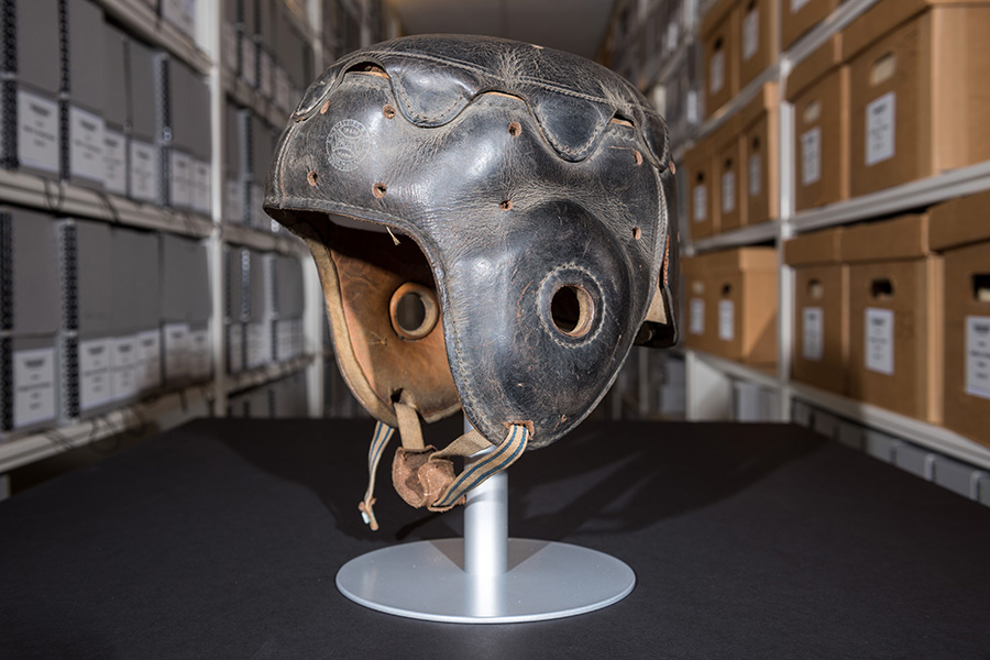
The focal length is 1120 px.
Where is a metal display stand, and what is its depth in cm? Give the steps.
Pixel: (486, 573)
Edges: (337, 573), (634, 573)
Span in the image = 634 - 337 = 297 px
Actual span ~ 20.7 cm
Depth = focal length * actual span / span in the image = 1120 * 20.7 / 297 = 78.1 cm
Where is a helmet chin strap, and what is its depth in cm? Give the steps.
Pixel: (435, 464)
Edges: (369, 473), (525, 449)
Span in the image = sqrt((525 - 369)**2 + (473 - 449)**2) = 158 px
Actual span ~ 10.5 cm
Depth = focal length * actual span / span in the image = 1120 * 10.5 / 158 = 74.4 cm
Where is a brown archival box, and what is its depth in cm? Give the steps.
Pixel: (894, 316)
Edges: (888, 221), (903, 413)
Span in the image = sqrt((903 - 888)**2 + (413 - 221)**2) = 193 px
Actual span ~ 23.4 cm
Depth = focal length * actual span / span in the image = 1120 * 23.4 / 193 = 135.8 cm
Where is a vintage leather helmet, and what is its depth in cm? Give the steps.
Pixel: (480, 240)
Edges: (453, 35), (506, 464)
Span in the image = sqrt((506 - 453)**2 + (464 - 35)**2) = 432 px
Actual span ~ 27.0 cm
Depth = focal length * actual span / span in the image = 1120 * 27.0 / 432 = 70.0 cm
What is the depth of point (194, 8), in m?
1.851
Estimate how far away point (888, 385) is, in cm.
139.3
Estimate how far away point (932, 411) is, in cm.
129.3
